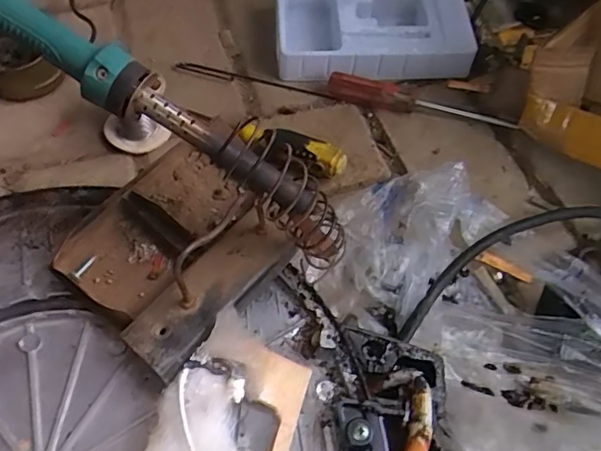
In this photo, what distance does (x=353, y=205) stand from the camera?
0.35m

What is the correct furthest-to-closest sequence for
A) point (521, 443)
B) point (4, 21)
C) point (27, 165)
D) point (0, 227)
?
point (27, 165)
point (0, 227)
point (521, 443)
point (4, 21)

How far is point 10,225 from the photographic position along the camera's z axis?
0.32 metres

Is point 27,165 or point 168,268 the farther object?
point 27,165

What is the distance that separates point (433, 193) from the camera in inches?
12.86

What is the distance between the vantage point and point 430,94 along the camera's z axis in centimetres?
47.1

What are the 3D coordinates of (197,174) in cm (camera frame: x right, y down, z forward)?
(-6.3, -3.1, 31.9)

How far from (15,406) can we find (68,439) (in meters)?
0.03

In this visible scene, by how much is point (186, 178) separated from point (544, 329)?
236mm

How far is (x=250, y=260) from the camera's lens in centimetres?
27.8

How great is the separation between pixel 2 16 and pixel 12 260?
0.460ft

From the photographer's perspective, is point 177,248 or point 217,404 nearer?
point 217,404

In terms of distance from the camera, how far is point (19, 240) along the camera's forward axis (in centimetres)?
30.9

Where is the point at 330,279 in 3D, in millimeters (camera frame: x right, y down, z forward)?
(20, 36, 342)

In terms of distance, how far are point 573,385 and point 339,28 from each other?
1.138 ft

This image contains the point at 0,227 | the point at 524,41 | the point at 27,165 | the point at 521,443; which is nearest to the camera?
the point at 521,443

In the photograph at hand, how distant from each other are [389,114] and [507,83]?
0.12 meters

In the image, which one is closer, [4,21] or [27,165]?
[4,21]

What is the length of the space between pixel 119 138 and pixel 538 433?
1.199 ft

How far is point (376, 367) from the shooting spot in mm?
283

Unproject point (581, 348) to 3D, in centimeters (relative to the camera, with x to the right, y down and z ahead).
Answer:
(16.5, 7.2, 30.5)

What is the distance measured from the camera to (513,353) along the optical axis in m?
0.31

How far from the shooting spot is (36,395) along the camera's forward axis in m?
0.27
